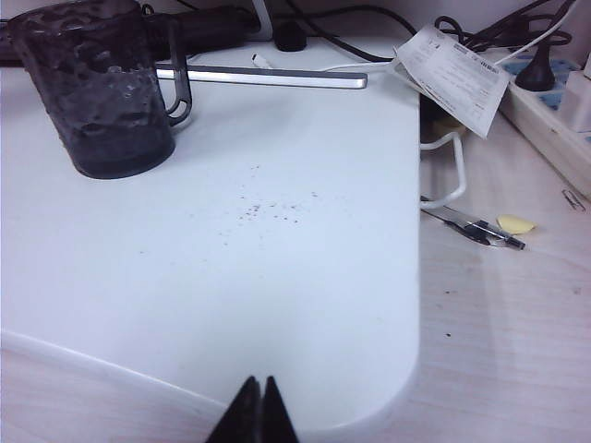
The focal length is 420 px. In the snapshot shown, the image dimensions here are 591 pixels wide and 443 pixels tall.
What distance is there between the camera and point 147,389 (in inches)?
7.02

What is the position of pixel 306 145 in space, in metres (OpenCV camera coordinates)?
(0.004, -0.056, 0.316)

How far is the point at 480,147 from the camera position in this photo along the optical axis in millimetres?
412

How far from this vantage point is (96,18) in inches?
9.53

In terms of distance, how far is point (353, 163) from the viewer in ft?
0.959

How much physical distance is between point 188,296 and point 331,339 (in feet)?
0.241

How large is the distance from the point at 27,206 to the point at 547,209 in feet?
1.231

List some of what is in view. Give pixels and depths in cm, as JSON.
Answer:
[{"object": "pen", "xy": [476, 227], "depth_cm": 31.8}, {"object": "black cup", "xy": [102, 88], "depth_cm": 25.8}, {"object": "folded paper", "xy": [454, 76], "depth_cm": 39.6}, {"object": "power strip", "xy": [554, 116], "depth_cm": 37.9}]

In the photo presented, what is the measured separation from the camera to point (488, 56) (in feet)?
1.608

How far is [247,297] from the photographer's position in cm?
20.4

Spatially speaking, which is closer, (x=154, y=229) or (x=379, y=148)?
(x=154, y=229)

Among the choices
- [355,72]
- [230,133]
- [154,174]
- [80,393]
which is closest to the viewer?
[80,393]

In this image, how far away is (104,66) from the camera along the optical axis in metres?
0.252

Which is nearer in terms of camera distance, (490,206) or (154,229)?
(154,229)

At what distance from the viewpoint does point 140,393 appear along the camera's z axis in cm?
18.2

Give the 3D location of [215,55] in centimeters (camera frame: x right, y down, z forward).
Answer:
(-9.7, -18.8, 48.1)

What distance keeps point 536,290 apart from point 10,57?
56.8cm

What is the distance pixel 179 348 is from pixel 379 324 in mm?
89
